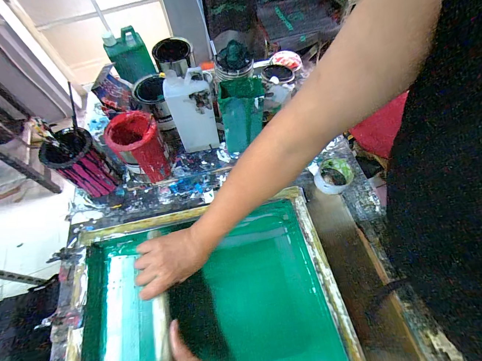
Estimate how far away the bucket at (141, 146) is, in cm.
56.8
